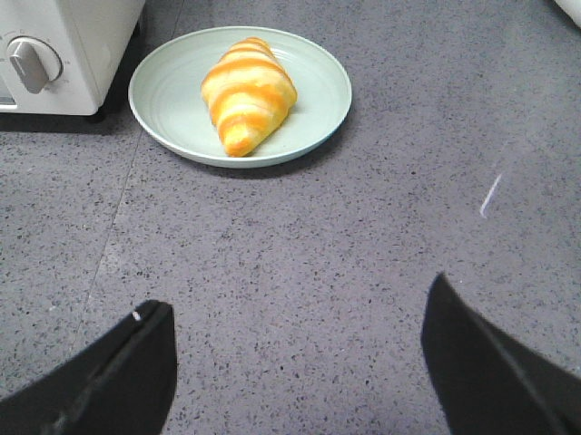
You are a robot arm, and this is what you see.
nearest pick (the spot at (228, 382), the spot at (435, 97))	the spot at (228, 382)
depth of the spot at (345, 317)	29.2 centimetres
lens-to-spot at (128, 275) distance	30.5 centimetres
